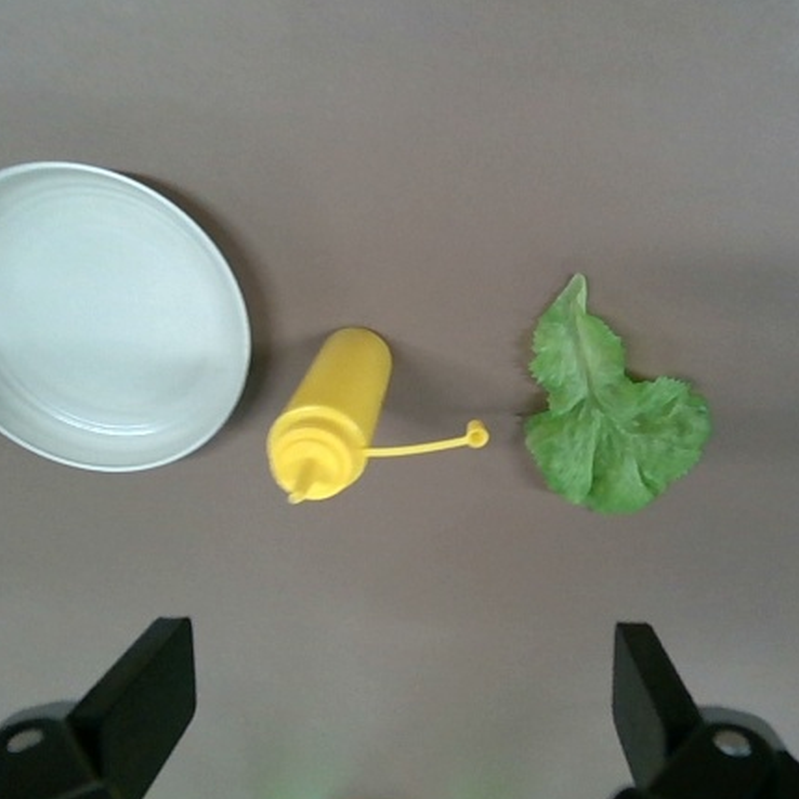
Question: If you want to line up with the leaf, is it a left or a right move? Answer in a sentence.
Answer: The lateral correction needed for the leaf is to the right.

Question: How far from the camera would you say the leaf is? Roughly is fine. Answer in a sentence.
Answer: The camera sees the leaf at a depth of 475 mm.

